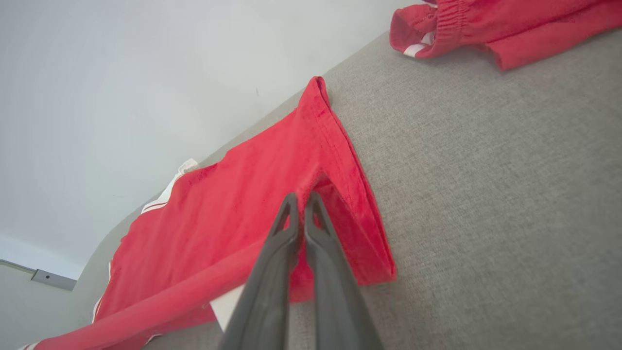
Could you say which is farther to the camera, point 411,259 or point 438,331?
point 411,259

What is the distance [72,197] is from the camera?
2.297ft

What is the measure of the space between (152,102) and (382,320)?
64.3 centimetres

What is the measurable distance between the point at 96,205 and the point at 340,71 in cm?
84.0

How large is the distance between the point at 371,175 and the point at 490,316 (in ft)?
0.370

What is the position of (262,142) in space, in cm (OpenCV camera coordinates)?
(-6.6, -6.9, 32.4)

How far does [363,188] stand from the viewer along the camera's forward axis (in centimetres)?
17.7

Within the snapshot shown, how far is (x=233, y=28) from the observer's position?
1.522ft

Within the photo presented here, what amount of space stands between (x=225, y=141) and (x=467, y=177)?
59.3cm

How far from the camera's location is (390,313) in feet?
0.436

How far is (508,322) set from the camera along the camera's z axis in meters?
0.106

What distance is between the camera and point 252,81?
0.536 m

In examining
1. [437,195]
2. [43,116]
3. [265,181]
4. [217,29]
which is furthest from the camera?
[43,116]

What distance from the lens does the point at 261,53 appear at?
0.499m

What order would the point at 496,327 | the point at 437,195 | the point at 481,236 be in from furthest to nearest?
the point at 437,195
the point at 481,236
the point at 496,327

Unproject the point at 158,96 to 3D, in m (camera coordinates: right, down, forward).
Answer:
(-0.348, -0.220, 0.537)

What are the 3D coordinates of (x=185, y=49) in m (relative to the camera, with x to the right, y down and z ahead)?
(-0.255, -0.292, 0.480)

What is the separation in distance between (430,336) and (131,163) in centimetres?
77.6

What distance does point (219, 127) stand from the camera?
601 millimetres

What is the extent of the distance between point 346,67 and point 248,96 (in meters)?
0.301

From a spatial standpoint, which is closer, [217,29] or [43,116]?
[217,29]

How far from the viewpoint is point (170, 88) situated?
528 millimetres

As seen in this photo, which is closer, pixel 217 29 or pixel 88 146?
pixel 217 29
